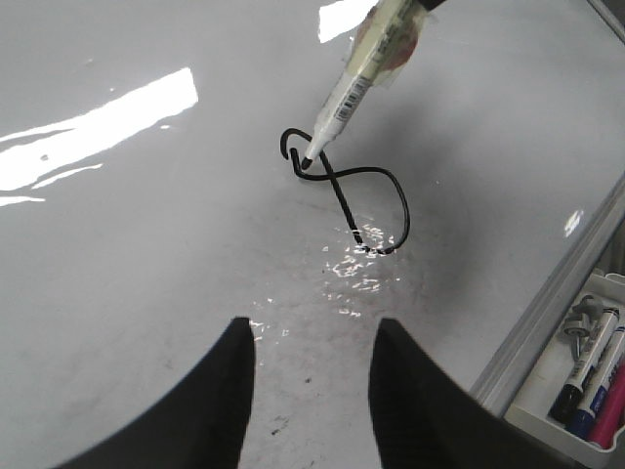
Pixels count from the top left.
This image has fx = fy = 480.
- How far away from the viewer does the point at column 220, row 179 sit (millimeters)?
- About 244mm.
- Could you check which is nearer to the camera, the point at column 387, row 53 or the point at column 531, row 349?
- The point at column 387, row 53.
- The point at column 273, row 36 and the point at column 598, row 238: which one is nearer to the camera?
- The point at column 273, row 36.
